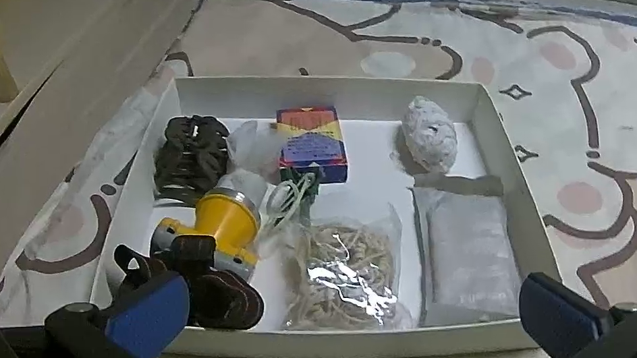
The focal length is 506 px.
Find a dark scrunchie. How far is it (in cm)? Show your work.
Position in the image: (189, 157)
Edges: (182, 202), (203, 115)
Apparent size = sqrt((203 - 182)**2 + (202 - 115)**2) = 89 px
Physical size ~ 7.8 cm
Depth = focal length * physical size / apparent size = 506 * 7.8 / 89 = 44.3 cm
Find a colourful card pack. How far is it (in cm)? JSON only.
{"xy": [310, 143], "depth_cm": 45.4}
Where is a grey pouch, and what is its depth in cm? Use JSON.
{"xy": [465, 259], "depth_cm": 36.5}
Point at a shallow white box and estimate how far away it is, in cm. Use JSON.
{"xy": [505, 154], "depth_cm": 43.4}
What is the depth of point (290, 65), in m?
0.582
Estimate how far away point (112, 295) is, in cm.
31.4
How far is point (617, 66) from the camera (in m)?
0.570
